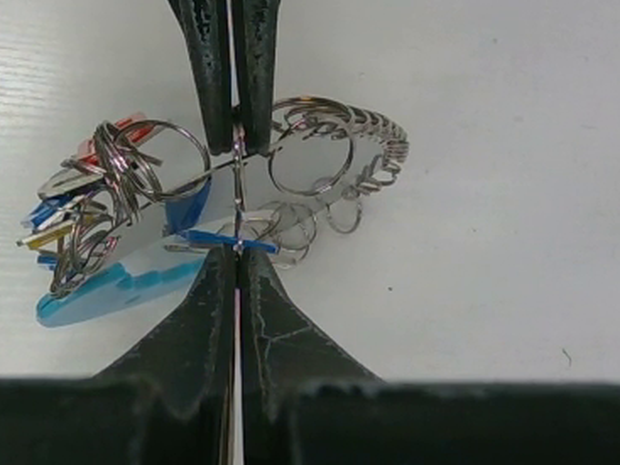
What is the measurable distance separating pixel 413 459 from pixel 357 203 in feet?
0.934

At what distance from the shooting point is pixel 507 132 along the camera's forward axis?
0.350m

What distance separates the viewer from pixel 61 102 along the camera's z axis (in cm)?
27.4

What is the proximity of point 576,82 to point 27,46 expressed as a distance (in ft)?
0.932

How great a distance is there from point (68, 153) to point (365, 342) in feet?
0.526

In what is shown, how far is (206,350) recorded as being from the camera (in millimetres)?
88

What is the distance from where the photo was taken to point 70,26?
0.908 feet

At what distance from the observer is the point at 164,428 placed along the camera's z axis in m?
0.042

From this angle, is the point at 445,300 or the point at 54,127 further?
the point at 445,300

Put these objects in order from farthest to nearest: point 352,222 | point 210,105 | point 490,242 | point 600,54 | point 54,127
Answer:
point 600,54 > point 490,242 > point 352,222 > point 54,127 > point 210,105

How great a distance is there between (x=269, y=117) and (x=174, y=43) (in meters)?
0.181

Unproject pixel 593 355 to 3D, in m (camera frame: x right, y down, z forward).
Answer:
(0.146, 0.063, 0.360)

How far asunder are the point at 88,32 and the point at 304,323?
228 millimetres

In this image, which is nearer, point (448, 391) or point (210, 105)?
point (448, 391)

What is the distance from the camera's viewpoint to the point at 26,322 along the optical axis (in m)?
0.265

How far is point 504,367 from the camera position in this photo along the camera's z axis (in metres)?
0.341

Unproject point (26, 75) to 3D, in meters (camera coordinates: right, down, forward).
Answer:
(-0.122, -0.067, 0.269)

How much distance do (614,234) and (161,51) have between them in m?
0.256

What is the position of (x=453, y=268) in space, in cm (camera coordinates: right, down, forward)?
(7.0, 1.7, 33.5)

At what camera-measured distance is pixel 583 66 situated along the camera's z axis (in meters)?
0.370

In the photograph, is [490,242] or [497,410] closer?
[497,410]

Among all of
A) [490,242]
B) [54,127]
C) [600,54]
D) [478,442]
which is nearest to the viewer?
[478,442]

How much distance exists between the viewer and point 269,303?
108mm
